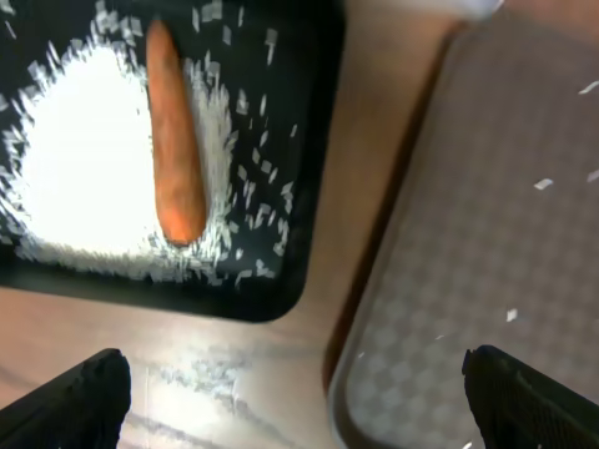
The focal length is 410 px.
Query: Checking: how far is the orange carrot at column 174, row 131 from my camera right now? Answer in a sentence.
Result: The orange carrot at column 174, row 131 sits about 217 mm away.
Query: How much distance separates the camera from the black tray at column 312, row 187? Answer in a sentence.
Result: The depth is 240 mm.
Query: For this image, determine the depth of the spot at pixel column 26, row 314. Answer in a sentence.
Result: I'd estimate 233 mm.
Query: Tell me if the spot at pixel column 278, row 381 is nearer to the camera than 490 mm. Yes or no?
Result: yes
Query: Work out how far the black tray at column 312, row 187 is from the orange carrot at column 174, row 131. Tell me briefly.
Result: roughly 84 mm
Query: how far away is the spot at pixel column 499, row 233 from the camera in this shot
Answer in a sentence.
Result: I'd say 263 mm.
